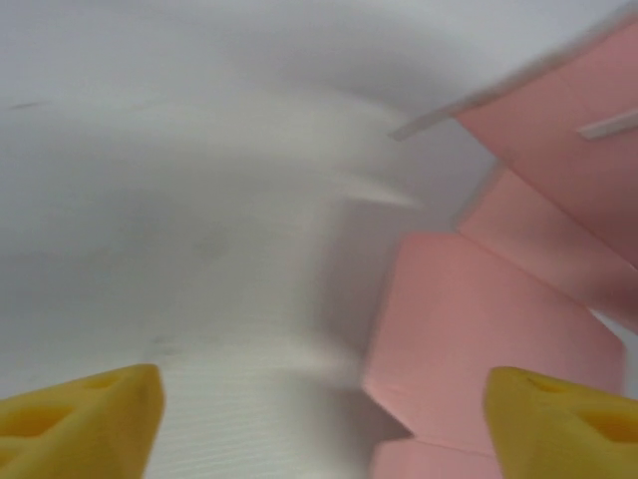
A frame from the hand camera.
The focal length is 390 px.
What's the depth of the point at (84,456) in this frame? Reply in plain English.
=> The depth is 6.6 centimeters.
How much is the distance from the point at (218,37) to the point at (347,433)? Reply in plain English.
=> It comes to 22.1 centimeters.
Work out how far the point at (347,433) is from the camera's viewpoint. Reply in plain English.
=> Approximately 19.0 centimeters.
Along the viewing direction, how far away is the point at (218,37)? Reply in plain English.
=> I'd estimate 21.8 centimeters.
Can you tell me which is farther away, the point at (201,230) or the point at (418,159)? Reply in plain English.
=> Farther: the point at (418,159)
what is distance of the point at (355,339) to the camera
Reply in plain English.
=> It's roughly 20.4 centimeters from the lens.
